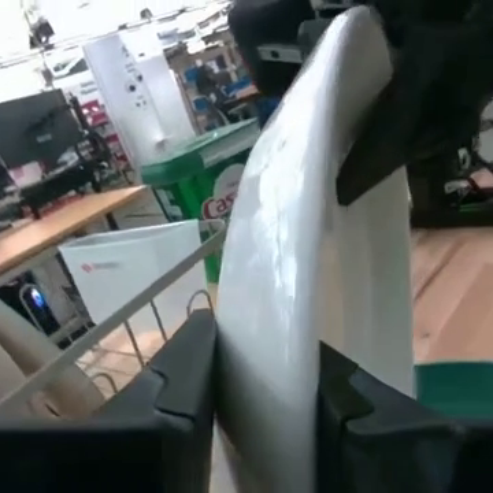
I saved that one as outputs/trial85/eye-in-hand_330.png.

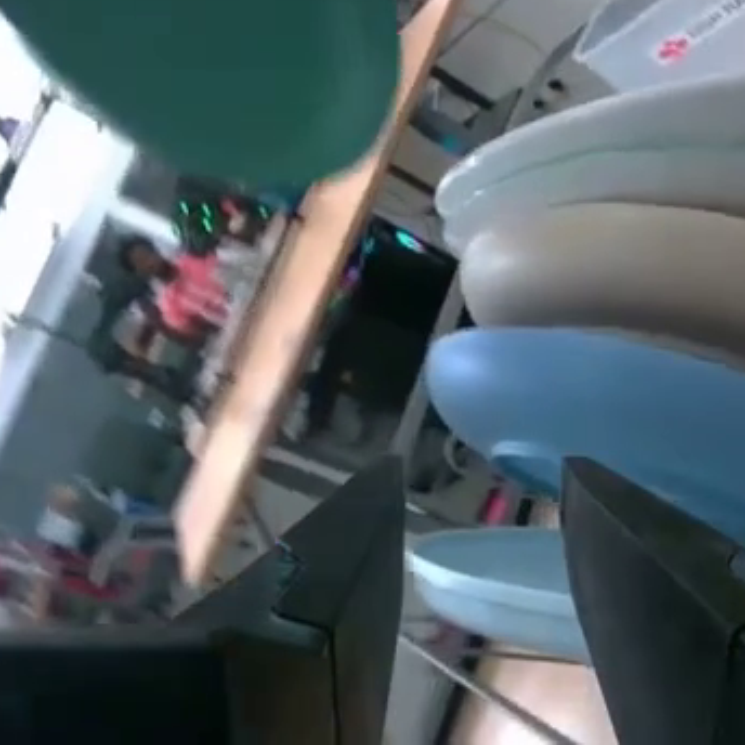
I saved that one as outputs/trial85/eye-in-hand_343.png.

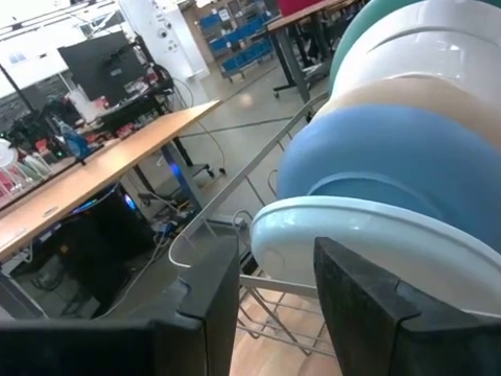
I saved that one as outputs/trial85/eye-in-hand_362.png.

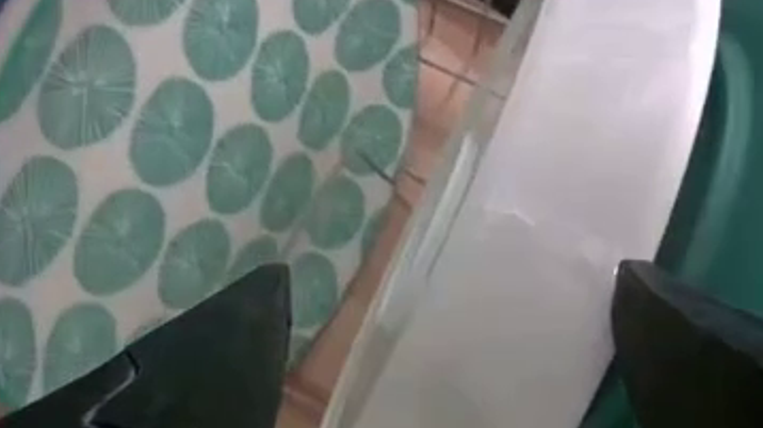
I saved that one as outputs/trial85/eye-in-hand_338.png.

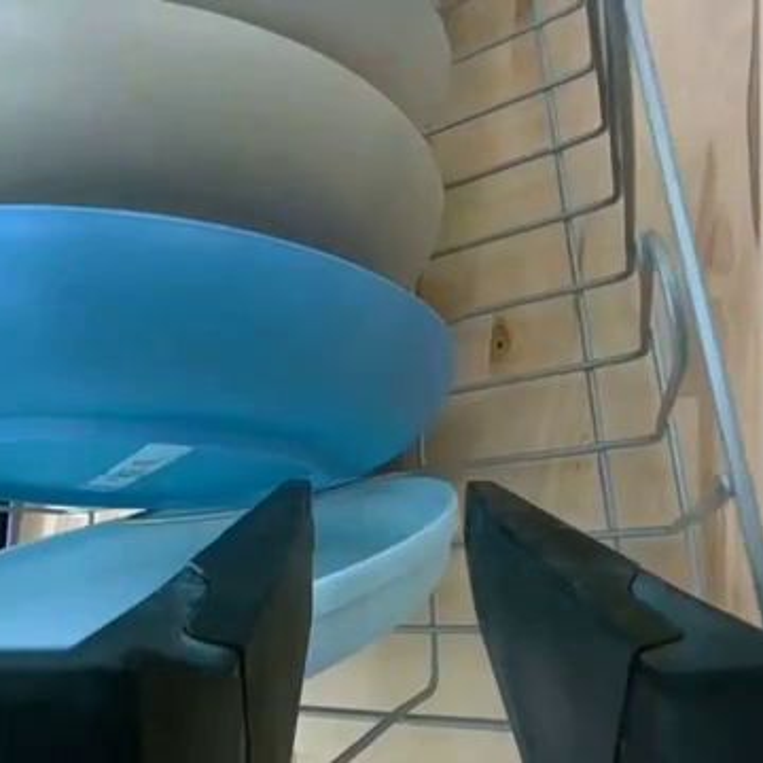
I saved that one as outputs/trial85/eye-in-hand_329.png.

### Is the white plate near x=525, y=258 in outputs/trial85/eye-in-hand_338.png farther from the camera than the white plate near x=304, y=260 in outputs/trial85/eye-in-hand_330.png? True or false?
true

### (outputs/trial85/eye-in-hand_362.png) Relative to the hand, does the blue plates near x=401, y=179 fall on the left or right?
right

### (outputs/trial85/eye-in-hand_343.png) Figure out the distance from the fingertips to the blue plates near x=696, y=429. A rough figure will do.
approx. 5 inches

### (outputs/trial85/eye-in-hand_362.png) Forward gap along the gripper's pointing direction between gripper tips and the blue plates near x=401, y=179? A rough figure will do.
approx. 4 inches

